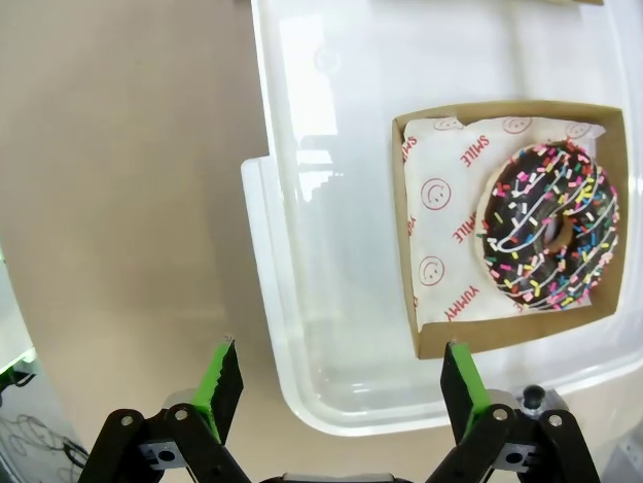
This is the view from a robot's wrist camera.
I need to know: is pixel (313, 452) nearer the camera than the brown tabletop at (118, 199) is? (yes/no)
no
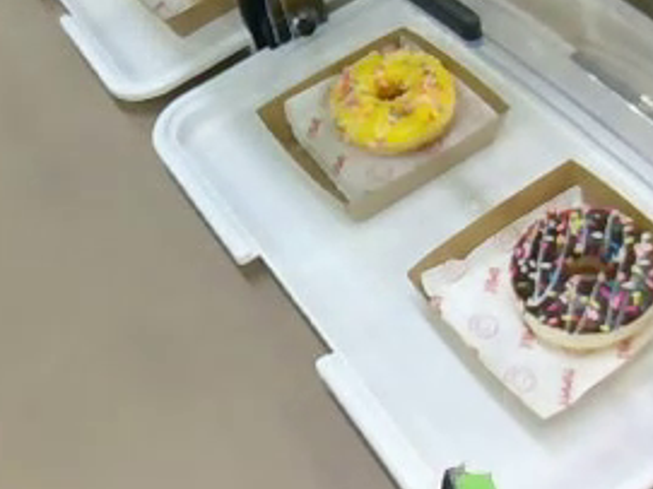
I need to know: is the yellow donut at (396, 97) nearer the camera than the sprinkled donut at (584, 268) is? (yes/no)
no
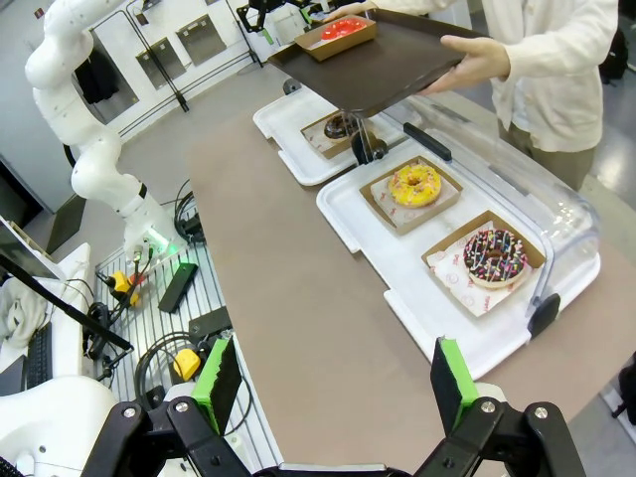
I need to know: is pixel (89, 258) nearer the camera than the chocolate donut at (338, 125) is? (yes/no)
no
